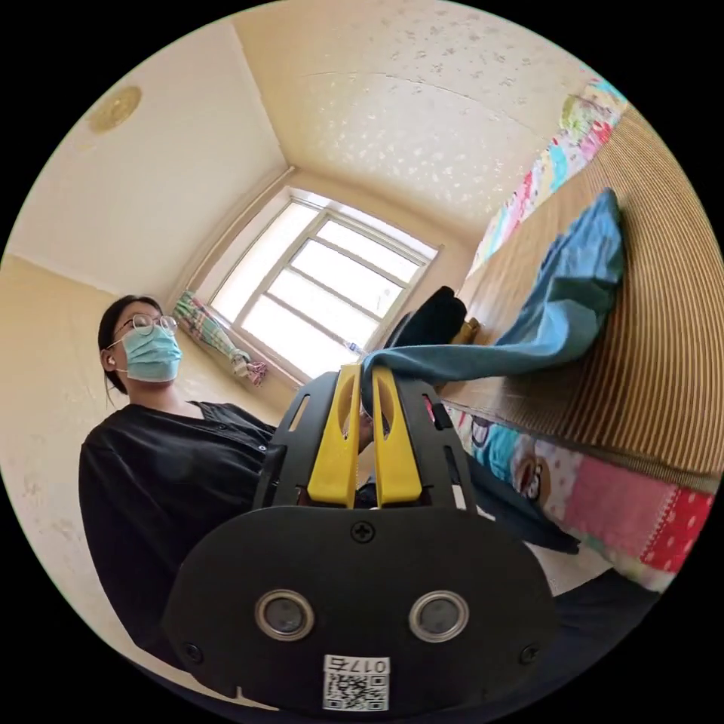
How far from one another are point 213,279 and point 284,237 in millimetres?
1045

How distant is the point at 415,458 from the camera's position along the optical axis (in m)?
0.069

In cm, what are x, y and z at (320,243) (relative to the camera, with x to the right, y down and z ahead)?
(-48.0, -145.9, 215.8)

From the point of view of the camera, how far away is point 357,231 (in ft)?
6.947

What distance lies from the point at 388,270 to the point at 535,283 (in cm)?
185.9

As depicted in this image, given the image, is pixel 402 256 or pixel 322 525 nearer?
pixel 322 525

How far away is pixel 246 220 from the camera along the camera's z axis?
204.1cm

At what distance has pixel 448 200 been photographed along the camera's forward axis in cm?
147.4

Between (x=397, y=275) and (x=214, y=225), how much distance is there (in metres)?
2.339

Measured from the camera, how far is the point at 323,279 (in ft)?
6.906

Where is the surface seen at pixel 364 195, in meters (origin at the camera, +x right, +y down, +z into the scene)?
(0.024, -1.976, 1.925)

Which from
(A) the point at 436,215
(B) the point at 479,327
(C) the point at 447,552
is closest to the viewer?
(C) the point at 447,552

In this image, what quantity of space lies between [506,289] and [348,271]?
1819 mm

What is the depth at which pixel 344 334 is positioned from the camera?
202.8 cm

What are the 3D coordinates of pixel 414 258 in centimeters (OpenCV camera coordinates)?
(54.9, -118.0, 201.8)

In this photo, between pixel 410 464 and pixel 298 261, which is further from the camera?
pixel 298 261

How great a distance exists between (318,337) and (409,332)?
150.1 centimetres

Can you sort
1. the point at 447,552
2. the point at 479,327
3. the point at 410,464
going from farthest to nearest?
the point at 479,327
the point at 410,464
the point at 447,552

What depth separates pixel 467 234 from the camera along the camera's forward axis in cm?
171.2

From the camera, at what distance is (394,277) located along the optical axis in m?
2.029

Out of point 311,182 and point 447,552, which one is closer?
point 447,552

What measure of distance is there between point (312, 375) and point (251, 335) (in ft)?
2.701

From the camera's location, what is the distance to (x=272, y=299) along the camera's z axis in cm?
212.9
